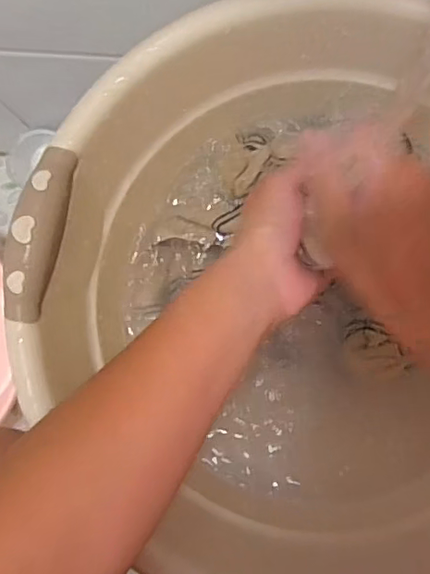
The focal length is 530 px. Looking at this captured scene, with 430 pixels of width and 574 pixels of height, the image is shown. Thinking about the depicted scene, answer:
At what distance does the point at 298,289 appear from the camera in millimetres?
312

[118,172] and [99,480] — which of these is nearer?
[99,480]

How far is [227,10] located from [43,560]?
1.117ft

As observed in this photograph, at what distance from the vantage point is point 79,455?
0.257m

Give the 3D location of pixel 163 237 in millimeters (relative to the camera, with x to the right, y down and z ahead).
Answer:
(-45, -45, 475)

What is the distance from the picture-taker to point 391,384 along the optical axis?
431 millimetres

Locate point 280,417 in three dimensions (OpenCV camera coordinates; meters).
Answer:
(0.058, 0.111, 0.449)

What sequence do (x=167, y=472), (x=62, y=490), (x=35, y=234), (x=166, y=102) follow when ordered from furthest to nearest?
(x=166, y=102), (x=35, y=234), (x=167, y=472), (x=62, y=490)

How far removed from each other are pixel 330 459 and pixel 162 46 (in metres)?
0.343

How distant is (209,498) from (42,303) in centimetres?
19.8

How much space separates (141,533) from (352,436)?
22.7cm

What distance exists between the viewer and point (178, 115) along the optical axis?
1.362 feet

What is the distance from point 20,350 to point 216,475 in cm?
18.9

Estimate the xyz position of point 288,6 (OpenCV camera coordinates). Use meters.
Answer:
(0.052, -0.195, 0.359)

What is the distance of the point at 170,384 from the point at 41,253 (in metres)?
0.137

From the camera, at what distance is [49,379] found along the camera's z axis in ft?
1.187

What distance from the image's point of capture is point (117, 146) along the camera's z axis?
0.395m

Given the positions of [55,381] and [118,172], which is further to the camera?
[118,172]

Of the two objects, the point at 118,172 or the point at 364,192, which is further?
the point at 118,172

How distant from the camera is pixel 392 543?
370 mm

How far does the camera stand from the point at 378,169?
0.926 ft

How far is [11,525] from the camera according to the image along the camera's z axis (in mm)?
238

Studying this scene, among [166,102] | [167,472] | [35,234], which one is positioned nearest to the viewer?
[167,472]
